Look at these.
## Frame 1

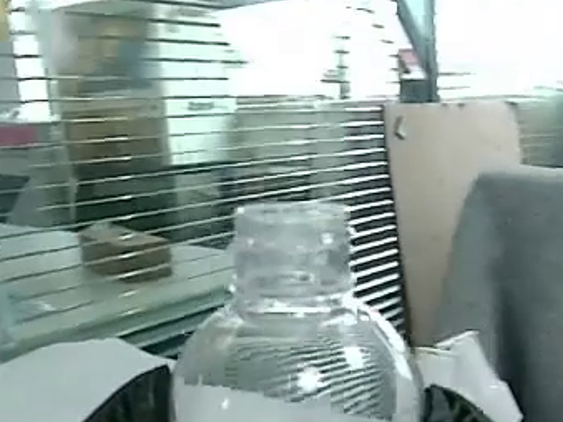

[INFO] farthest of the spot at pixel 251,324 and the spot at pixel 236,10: The spot at pixel 236,10
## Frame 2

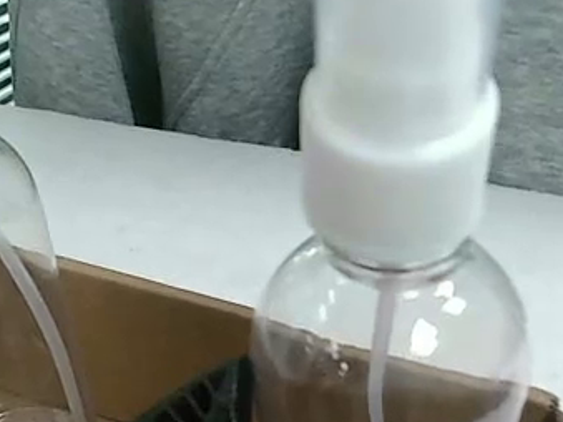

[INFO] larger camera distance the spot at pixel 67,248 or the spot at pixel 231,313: The spot at pixel 67,248
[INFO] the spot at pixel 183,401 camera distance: 12 cm
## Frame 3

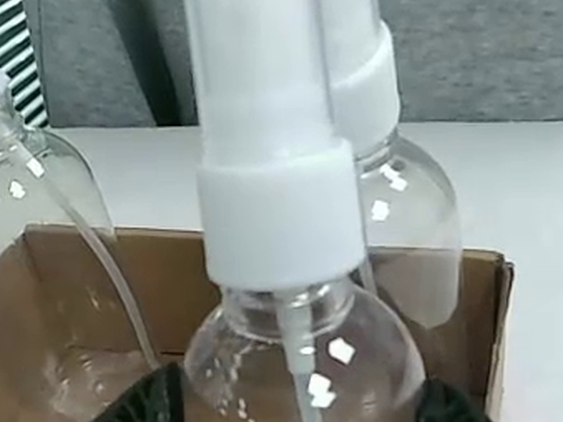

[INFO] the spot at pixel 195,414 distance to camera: 13 cm
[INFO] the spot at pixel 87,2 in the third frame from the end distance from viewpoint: 87 cm
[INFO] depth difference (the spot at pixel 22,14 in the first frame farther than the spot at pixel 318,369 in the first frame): 69 cm
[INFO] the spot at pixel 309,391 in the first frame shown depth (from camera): 12 cm
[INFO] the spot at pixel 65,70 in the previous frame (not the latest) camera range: 47 cm
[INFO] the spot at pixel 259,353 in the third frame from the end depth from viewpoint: 12 cm
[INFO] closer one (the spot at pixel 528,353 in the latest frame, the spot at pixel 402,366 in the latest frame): The spot at pixel 402,366 in the latest frame
